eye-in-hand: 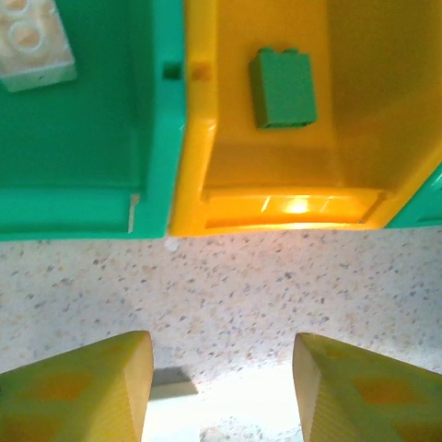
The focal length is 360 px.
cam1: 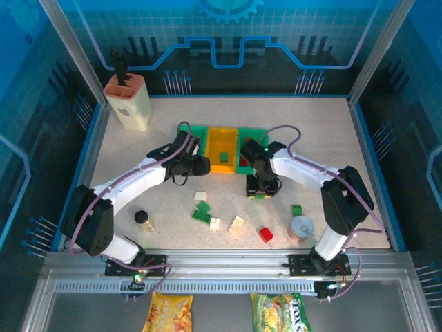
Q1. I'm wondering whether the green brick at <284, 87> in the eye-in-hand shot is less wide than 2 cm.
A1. No.

